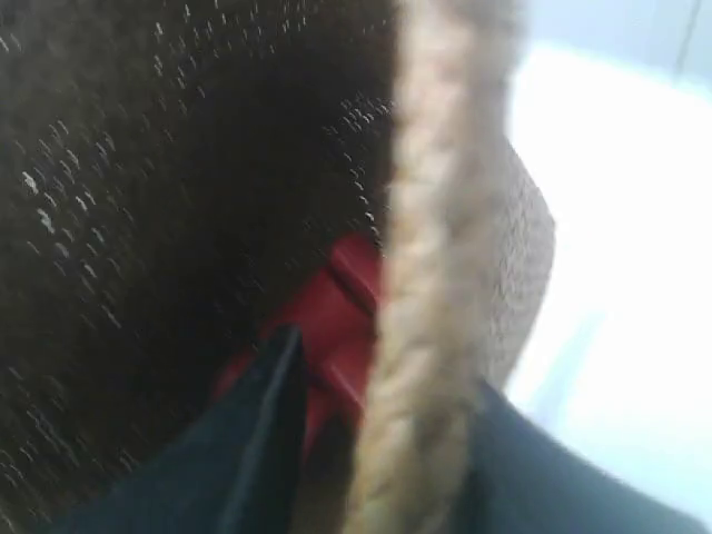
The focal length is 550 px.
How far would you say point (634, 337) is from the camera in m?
0.50

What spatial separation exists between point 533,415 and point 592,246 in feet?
0.66

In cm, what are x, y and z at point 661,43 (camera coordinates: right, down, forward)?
(43.9, -28.6, 79.3)

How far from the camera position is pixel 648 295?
1.718ft

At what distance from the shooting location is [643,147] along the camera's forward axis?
0.65 metres

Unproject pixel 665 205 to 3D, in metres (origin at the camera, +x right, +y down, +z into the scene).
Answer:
(0.330, -0.040, 0.588)

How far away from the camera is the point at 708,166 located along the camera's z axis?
61.0cm

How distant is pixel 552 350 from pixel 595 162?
0.854 ft

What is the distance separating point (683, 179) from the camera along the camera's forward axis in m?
0.61

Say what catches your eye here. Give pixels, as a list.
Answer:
- basket (334, 323)

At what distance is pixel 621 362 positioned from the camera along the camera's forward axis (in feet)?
1.59

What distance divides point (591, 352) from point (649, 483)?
0.12 meters

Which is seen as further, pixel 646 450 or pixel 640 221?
pixel 640 221

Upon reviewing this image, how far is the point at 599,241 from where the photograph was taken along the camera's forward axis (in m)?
0.57

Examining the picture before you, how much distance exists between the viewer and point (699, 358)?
0.48 m

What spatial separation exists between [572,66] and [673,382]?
497mm

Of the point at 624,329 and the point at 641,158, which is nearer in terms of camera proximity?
the point at 624,329
